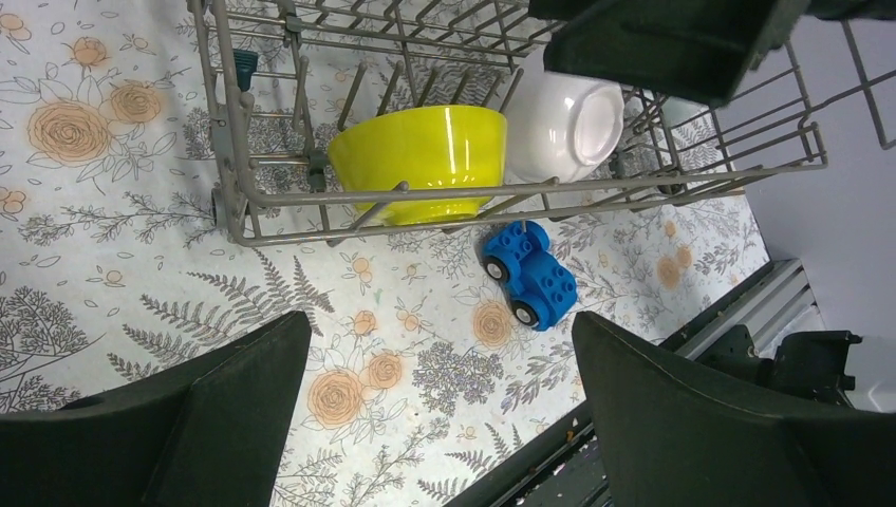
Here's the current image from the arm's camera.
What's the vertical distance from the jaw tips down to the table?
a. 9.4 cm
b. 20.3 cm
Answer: b
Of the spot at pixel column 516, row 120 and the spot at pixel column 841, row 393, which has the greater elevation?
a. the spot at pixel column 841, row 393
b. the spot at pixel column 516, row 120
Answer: a
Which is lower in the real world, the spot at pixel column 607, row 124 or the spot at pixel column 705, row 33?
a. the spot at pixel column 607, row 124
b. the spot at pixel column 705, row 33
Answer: a
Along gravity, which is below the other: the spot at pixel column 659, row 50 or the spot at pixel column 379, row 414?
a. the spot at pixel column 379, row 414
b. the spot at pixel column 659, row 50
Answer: a
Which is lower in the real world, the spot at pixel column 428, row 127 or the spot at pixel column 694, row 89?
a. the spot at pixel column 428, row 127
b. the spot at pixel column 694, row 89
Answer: a
